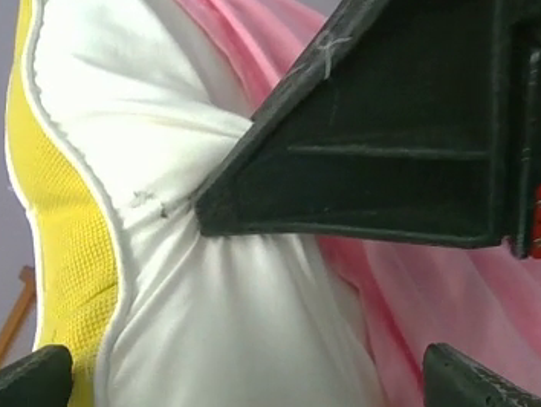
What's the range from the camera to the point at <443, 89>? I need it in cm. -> approximately 13.3 cm
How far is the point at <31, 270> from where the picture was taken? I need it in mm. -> approximately 526 mm
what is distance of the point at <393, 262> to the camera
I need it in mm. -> approximately 222 mm
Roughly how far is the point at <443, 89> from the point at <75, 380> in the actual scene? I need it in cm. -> approximately 11.0 cm
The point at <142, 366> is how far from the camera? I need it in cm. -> approximately 14.3 cm
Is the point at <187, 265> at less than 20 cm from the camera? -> yes
